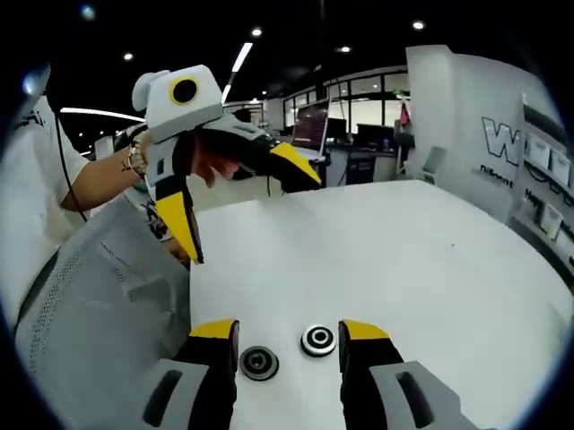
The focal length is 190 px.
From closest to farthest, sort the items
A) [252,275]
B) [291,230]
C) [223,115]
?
[223,115] → [252,275] → [291,230]

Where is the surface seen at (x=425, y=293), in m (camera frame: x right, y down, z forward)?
(0.234, 0.113, 0.252)

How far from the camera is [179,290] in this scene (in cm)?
27.4

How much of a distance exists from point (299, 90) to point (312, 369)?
18.900 ft

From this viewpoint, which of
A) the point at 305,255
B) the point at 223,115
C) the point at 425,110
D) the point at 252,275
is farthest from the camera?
the point at 425,110

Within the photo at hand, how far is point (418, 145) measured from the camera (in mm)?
1825

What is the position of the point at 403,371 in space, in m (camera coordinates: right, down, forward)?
(0.041, 0.052, 0.045)

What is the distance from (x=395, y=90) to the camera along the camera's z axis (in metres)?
2.306

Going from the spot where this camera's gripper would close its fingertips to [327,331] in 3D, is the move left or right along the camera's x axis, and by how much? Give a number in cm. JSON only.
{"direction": "right", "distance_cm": 4.2}

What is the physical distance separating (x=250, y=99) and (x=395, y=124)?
4528mm

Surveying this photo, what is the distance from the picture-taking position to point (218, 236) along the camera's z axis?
43.0 cm

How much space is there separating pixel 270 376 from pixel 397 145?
265.9 cm

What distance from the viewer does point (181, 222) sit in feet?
0.346

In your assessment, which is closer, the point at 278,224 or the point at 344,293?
the point at 344,293

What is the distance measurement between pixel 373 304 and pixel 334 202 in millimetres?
397

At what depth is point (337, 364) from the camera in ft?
0.576

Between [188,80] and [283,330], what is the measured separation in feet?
0.973

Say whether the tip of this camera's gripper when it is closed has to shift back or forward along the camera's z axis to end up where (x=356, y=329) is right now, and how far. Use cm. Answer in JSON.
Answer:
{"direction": "back", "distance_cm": 3.6}

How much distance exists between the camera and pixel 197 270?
323 mm

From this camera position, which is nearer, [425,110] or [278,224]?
[278,224]

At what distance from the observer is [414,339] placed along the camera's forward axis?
0.607 ft

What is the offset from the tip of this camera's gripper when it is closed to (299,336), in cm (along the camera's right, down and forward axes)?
(0.8, 7.7, 8.9)

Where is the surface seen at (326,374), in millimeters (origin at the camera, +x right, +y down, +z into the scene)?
(42, 166, 165)

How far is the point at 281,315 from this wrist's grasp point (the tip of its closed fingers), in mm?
134

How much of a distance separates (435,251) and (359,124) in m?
3.453

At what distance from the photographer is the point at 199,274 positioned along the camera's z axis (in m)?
0.315

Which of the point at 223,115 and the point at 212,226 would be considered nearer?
the point at 223,115
